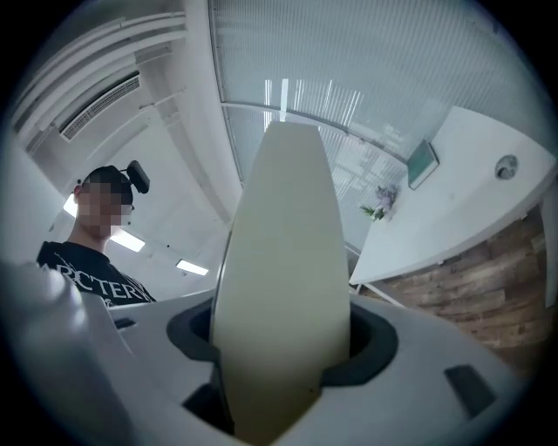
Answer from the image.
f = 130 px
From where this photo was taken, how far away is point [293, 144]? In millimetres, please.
124
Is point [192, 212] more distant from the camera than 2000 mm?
yes
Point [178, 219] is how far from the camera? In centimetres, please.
226.1
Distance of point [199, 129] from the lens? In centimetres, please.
141.0
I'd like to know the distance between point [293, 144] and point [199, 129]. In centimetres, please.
207.8
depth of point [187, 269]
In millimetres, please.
2361
